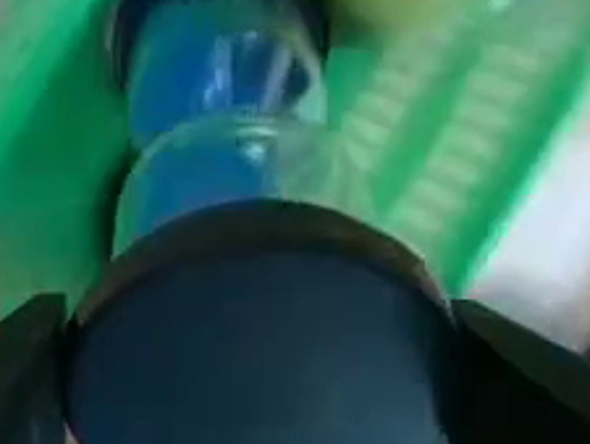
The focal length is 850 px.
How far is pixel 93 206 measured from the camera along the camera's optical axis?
18.9cm

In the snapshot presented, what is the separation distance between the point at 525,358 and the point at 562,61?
105 millimetres

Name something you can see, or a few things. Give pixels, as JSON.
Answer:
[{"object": "blue sand timer", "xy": [221, 106]}]

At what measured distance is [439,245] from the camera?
0.622ft

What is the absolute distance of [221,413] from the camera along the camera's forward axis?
0.100m

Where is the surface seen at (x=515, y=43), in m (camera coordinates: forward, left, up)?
(0.187, -0.046, 0.038)

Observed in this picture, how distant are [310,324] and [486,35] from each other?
11.5 centimetres

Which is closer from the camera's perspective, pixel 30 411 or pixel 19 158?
pixel 30 411

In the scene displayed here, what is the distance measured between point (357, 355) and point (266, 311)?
1.2cm

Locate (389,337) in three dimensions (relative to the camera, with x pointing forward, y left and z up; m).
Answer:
(0.098, -0.010, -0.013)

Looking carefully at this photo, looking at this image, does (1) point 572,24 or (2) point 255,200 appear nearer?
(2) point 255,200

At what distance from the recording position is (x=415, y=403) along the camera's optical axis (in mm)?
103

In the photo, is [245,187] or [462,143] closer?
[245,187]

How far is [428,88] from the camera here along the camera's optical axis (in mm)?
197

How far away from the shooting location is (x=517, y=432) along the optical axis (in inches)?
3.48

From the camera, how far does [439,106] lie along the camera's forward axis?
0.195m

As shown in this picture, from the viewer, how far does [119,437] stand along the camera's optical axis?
9.9cm

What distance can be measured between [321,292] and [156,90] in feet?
0.214
